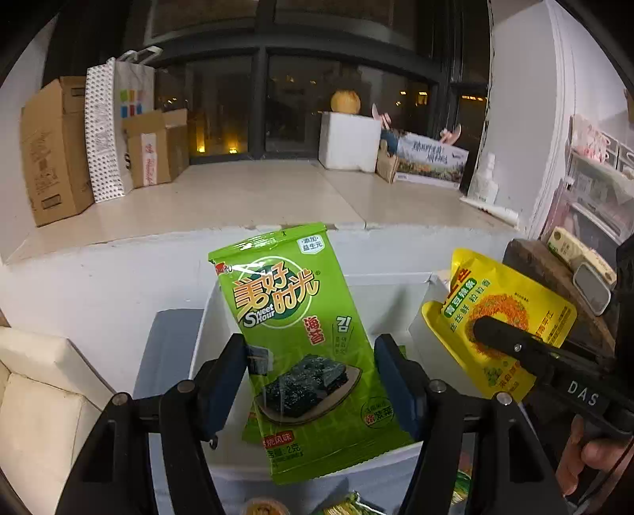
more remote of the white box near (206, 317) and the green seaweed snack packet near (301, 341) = The white box
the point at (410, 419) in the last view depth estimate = 6.8 cm
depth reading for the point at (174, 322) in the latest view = 35.1 cm
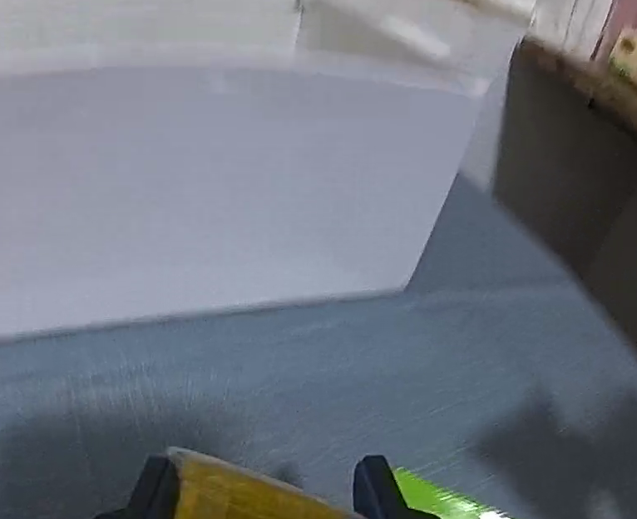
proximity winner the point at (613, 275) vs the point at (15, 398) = The point at (15, 398)
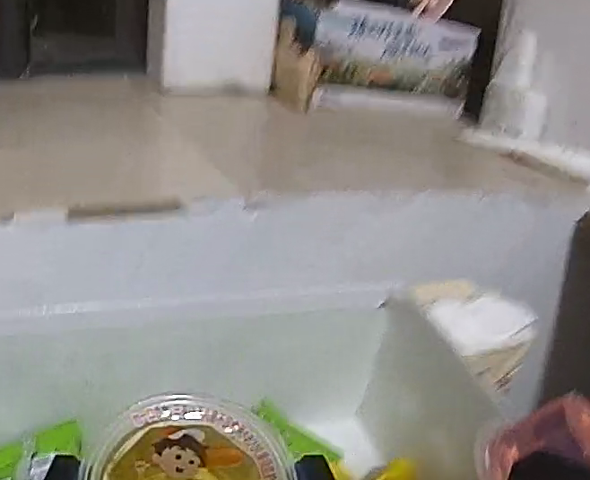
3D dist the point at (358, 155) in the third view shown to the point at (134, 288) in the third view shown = 29.0 cm
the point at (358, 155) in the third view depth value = 58.8 cm
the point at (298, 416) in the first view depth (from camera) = 10.1 cm
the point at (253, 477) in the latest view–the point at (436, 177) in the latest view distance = 49.9 cm
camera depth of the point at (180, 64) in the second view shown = 15.0 cm
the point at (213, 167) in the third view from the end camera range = 67.4 cm
